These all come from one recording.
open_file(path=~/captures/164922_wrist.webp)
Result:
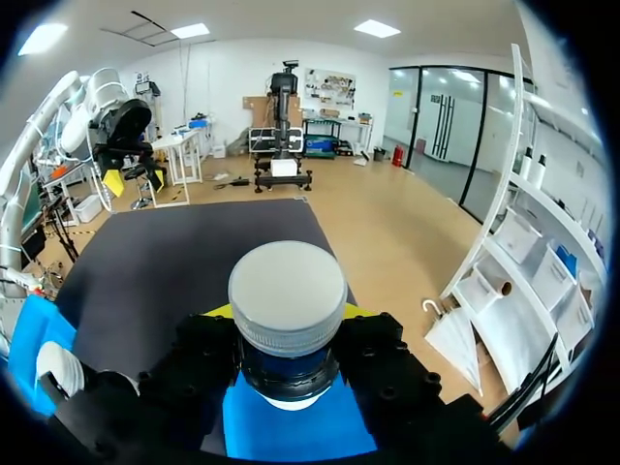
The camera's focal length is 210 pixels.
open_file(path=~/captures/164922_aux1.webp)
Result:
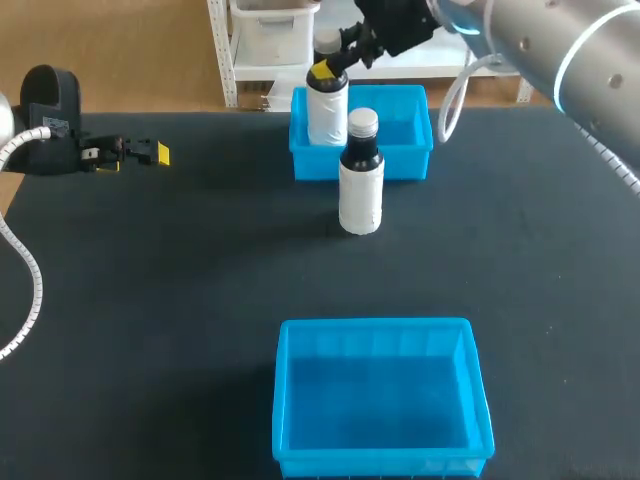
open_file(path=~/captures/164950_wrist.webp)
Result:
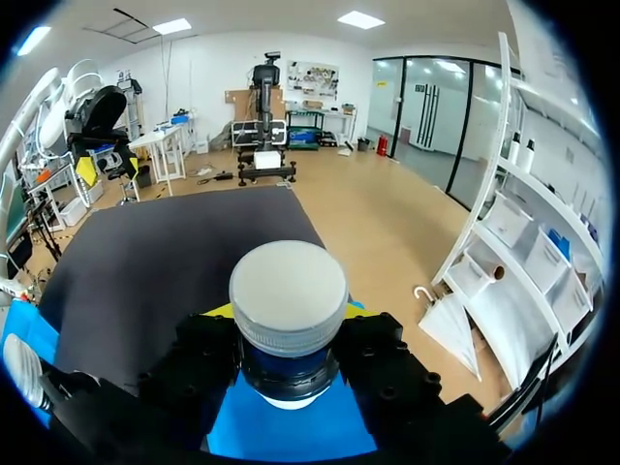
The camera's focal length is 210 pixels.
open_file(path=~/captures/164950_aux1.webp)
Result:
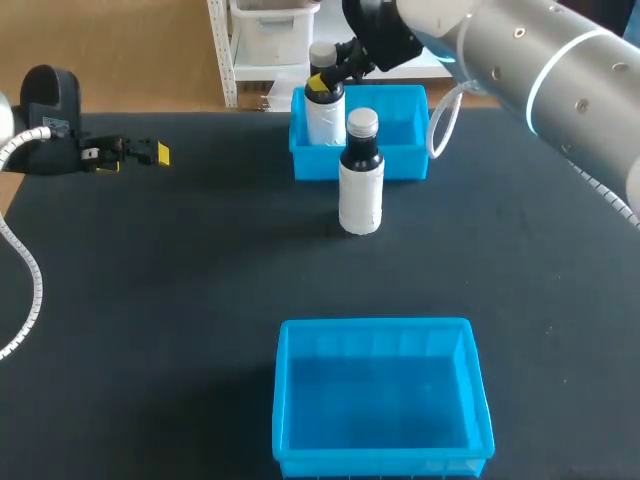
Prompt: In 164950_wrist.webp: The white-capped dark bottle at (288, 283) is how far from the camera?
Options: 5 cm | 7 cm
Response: 7 cm

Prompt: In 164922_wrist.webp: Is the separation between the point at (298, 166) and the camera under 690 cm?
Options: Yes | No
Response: Yes

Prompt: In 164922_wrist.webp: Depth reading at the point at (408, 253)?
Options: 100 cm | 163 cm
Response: 163 cm

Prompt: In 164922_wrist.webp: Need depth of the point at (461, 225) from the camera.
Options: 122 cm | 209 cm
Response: 209 cm

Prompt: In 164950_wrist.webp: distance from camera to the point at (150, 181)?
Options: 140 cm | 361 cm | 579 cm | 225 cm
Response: 225 cm

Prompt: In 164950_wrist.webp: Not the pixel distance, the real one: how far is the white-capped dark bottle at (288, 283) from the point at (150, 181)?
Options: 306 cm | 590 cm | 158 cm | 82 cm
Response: 306 cm

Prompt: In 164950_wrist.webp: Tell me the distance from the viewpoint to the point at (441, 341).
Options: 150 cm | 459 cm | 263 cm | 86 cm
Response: 86 cm

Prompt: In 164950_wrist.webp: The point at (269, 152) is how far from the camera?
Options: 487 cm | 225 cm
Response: 225 cm

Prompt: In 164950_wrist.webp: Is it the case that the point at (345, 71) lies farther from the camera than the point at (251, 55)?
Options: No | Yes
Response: Yes

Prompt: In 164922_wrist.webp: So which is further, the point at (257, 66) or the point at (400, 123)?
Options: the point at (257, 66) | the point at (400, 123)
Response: the point at (400, 123)

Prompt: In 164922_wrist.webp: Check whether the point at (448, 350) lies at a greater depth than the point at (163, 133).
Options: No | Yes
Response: No

